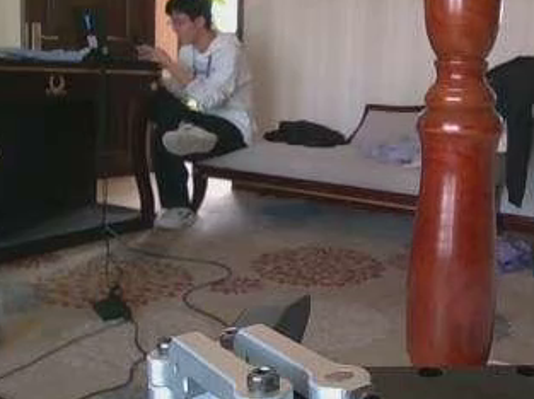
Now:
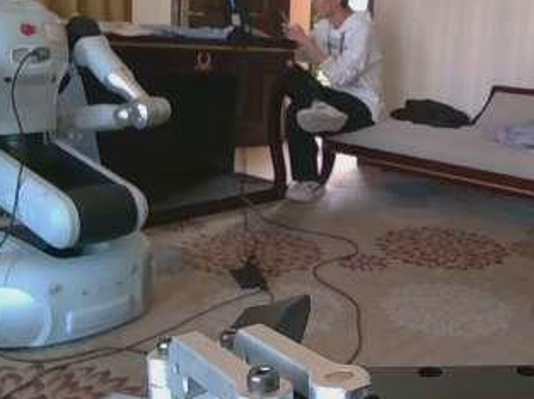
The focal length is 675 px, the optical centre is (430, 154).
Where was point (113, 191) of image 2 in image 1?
out of view
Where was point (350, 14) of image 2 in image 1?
[215, 37]
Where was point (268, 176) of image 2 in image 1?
[134, 205]
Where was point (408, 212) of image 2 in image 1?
[285, 233]
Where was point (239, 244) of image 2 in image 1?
[102, 275]
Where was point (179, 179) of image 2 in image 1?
[33, 212]
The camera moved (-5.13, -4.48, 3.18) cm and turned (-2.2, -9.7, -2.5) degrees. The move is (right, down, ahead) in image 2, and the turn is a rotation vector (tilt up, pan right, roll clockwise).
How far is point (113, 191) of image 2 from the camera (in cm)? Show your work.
In image 1: out of view, so can't triangulate
Depth ≈ 180.9 cm
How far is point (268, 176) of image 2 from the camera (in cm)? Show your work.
In image 1: (134, 205)
Lens distortion: small
Without the rotation = (134, 205) rotated by (2.2, 9.7, 2.5) degrees = (261, 167)
Parallax in y = 167 − 176 = -9 px, too small to triangulate
Depth ≈ 365.9 cm
